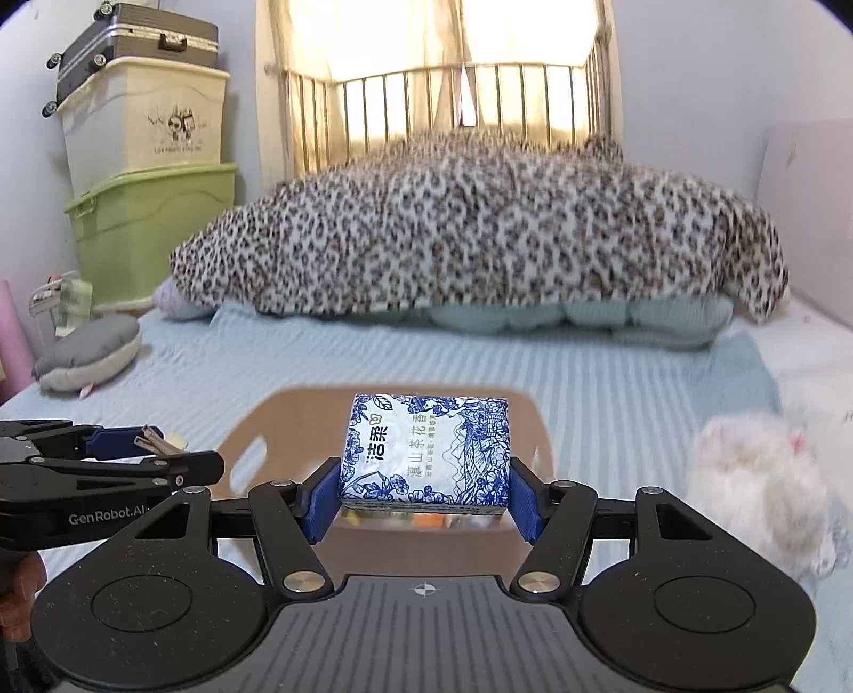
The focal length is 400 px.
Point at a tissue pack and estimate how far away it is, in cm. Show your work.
Position in the image: (427, 450)
Endpoints: (343, 449), (510, 457)
Apparent size = sqrt((510 - 343)**2 + (457 - 449)**2) = 167 px
Physical size ~ 5.4 cm
Distance from the camera = focal length * physical size / apparent size = 400 * 5.4 / 167 = 12.9 cm
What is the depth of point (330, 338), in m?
0.823
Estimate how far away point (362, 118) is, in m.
1.785
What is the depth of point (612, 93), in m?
1.079
